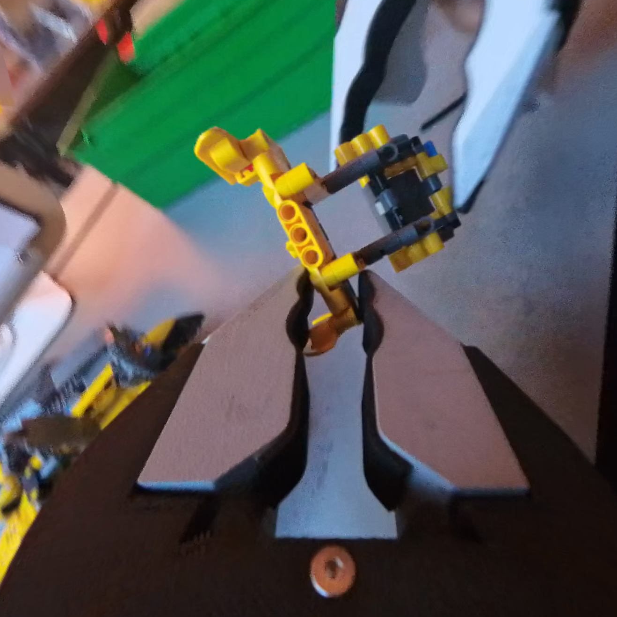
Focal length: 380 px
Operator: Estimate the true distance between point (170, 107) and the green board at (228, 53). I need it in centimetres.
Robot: Roughly 7.1 cm in a straight line.
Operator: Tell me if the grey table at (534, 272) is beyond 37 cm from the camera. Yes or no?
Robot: No
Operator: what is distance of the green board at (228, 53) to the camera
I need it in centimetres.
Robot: Looks like 30.7 cm.
